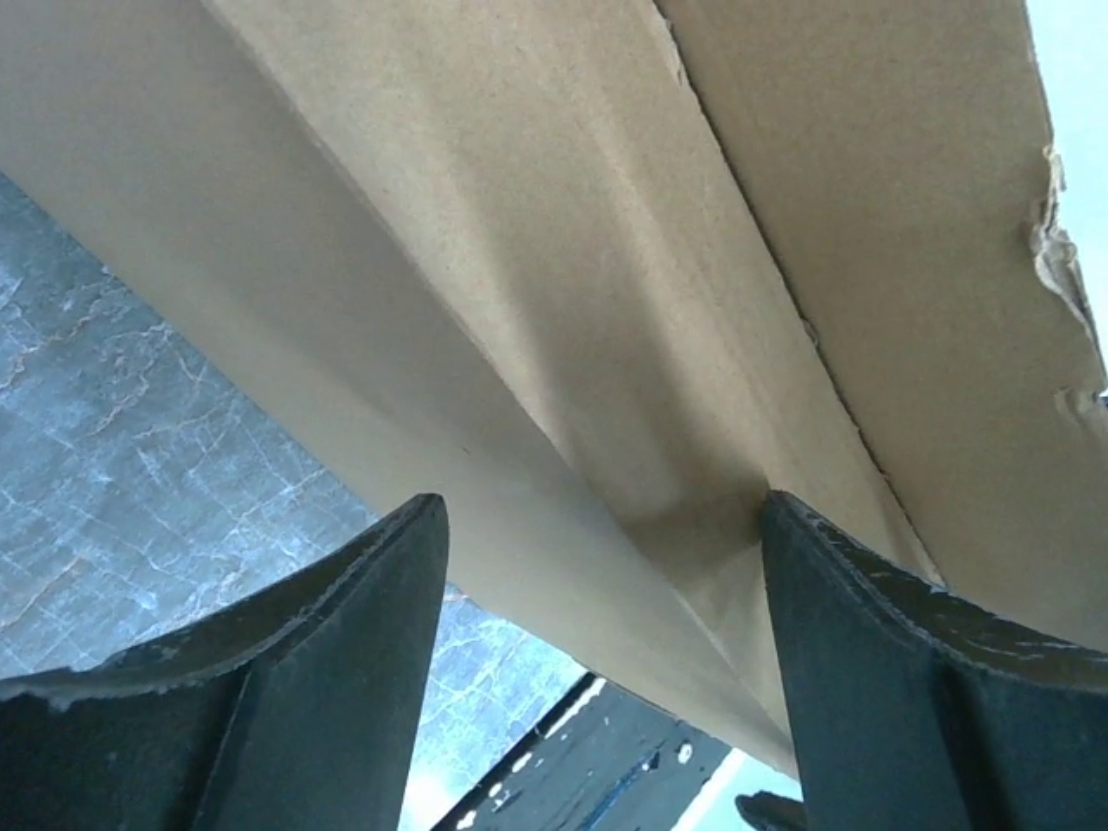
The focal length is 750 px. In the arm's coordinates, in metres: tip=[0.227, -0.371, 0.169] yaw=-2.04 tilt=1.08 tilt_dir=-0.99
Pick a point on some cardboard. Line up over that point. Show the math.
Cardboard: at (407, 194)
Going straight down, the gripper lands at: (601, 511)
Gap right in the image ≈ -0.051 m
Gap up in the image ≈ 0.049 m
Image right, in the arm's axes = (cos(yaw), sin(yaw)) = (cos(-2.04), sin(-2.04)) = (-0.452, -0.892)
Image up, in the arm's axes = (-sin(yaw), cos(yaw)) = (0.892, -0.452)
Move = gap right * image right + gap up * image up = -0.051 * (-0.452, -0.892) + 0.049 * (0.892, -0.452) = (0.067, 0.023) m
Target = tip + move = (0.227, -0.371) + (0.067, 0.023) = (0.294, -0.348) m
Distance to move = sqrt(0.067^2 + 0.023^2) = 0.071 m
Lined up before moving (within 0.02 m)? 0.071 >= 0.02, so no
